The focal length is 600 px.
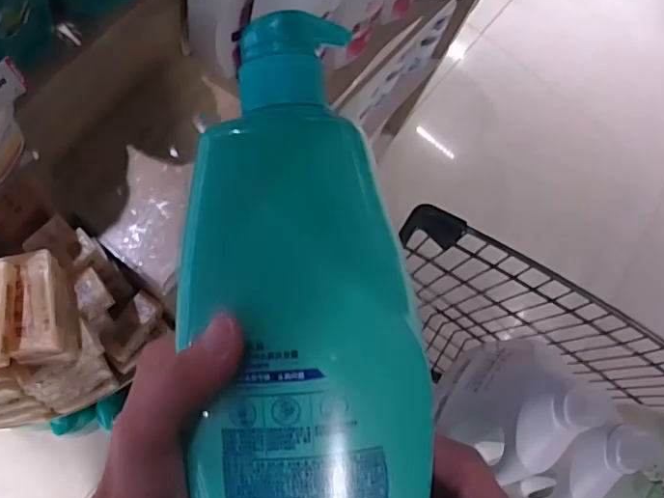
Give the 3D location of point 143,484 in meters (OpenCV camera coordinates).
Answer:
(-0.070, 0.088, 0.203)

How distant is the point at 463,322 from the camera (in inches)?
37.28

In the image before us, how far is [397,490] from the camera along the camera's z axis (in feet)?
0.71

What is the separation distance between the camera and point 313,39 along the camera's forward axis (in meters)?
0.24

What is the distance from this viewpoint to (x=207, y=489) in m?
0.21

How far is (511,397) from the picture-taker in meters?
0.72

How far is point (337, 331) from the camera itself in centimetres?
21.2

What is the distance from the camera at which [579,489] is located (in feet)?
2.21

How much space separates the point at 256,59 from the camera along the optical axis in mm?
231

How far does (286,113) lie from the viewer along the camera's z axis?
229 mm
